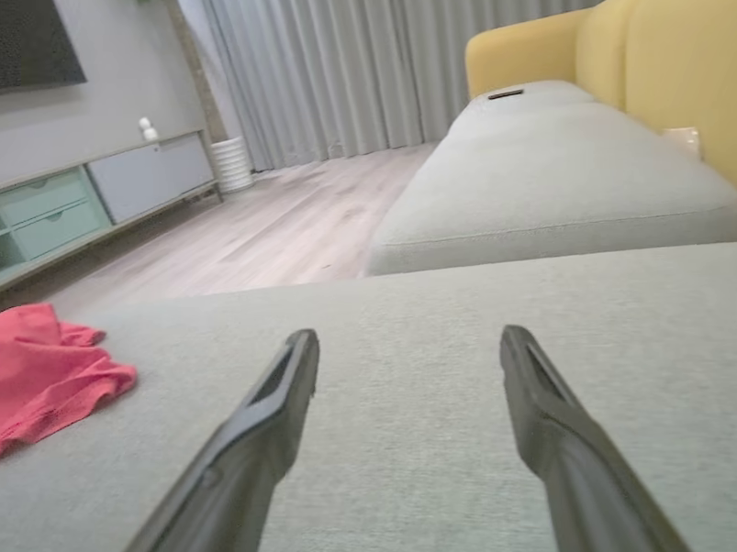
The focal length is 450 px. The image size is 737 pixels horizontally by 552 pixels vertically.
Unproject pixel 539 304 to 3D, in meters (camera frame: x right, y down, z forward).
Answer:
(0.129, 0.022, 0.332)

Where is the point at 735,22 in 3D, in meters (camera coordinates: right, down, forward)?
(0.547, -0.381, 0.638)

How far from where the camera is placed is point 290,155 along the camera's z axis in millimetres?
4219

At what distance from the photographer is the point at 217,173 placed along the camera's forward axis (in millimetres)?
3294

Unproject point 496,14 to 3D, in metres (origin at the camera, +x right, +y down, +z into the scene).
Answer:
(0.931, -1.908, 3.327)

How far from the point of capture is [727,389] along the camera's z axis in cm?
21.4

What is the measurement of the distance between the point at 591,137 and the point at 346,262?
93.0 centimetres

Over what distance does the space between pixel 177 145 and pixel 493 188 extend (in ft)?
8.774

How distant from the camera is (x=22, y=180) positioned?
2.017 m

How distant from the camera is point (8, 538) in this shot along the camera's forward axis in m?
0.255

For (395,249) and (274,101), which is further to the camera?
(274,101)

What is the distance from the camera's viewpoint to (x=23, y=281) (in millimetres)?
2480

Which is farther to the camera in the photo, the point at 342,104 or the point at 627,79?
the point at 342,104

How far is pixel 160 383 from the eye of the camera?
36.3 centimetres

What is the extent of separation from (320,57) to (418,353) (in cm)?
396.4

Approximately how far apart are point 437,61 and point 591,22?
179.6 cm

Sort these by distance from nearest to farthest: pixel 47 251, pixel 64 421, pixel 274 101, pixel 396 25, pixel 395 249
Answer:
pixel 64 421 < pixel 395 249 < pixel 47 251 < pixel 396 25 < pixel 274 101

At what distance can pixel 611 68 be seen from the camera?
147.2 centimetres

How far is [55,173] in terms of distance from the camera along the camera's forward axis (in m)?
2.175

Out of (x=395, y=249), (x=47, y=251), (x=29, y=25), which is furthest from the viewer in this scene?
(x=29, y=25)

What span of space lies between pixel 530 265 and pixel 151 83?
3.561 m

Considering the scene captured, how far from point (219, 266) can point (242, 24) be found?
9.280 feet

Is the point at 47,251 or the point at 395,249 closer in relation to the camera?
the point at 395,249
